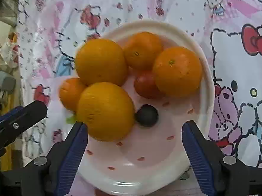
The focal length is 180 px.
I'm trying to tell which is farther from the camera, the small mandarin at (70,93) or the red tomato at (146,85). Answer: The small mandarin
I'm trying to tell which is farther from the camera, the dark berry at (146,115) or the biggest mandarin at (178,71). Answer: The dark berry
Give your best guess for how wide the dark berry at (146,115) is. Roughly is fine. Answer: About 2 cm
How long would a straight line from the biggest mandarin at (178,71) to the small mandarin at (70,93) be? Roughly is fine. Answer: About 13 cm
